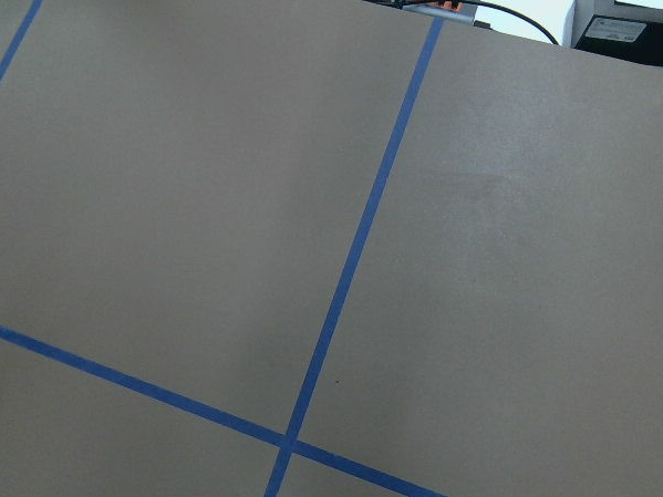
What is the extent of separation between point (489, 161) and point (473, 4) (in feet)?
0.733

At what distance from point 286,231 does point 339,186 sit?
62 mm

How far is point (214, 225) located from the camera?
1.492ft

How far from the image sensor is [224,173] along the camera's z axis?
46.5cm

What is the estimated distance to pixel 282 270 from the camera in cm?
43.9

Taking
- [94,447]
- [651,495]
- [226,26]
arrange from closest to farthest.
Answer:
[651,495], [94,447], [226,26]

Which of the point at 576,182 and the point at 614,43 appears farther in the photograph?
the point at 614,43

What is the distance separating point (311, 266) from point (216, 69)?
0.216 m

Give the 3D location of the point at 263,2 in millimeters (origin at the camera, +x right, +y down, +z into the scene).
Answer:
(-67, -243, 503)

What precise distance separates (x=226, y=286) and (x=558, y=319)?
27.6 centimetres

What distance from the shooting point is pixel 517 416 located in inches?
15.57

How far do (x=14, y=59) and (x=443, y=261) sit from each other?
469 mm

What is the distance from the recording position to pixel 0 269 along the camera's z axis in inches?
18.26

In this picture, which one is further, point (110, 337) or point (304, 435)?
point (110, 337)

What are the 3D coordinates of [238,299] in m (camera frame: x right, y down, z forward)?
(-0.079, 0.043, 0.437)

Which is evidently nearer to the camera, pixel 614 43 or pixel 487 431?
pixel 487 431

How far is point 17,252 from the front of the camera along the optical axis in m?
0.466

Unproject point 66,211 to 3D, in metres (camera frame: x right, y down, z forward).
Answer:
(-0.243, -0.034, 0.471)

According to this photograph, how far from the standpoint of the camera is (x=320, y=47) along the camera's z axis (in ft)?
1.595

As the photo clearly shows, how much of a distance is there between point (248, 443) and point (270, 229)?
177 millimetres

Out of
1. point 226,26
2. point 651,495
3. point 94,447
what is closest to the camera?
point 651,495

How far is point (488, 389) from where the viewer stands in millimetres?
402

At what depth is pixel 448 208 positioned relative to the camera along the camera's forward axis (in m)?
0.439
